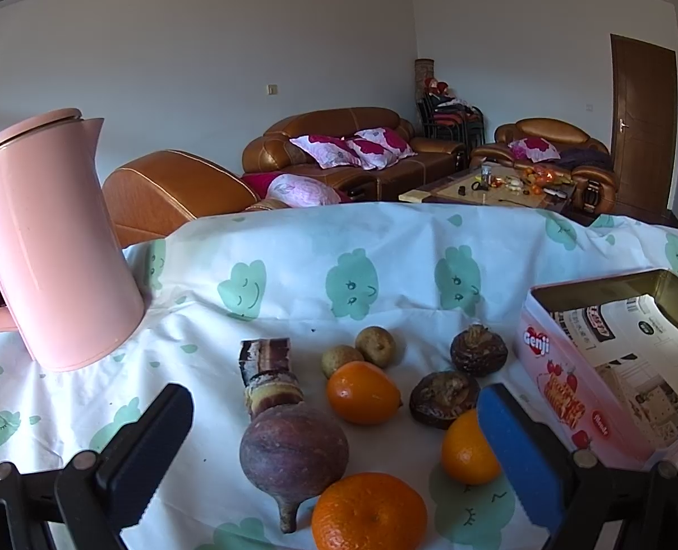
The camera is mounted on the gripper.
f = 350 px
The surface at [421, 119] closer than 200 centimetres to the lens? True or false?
false
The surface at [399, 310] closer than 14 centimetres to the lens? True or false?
false
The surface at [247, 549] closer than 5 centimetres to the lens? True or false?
false
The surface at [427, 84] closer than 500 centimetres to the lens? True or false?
true
